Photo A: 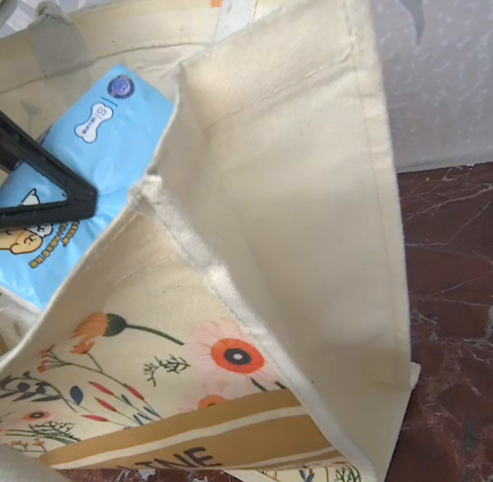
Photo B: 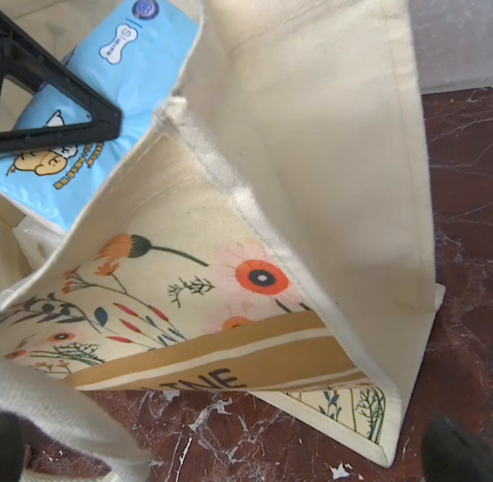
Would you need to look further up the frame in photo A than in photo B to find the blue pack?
no

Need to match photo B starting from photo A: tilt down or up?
down

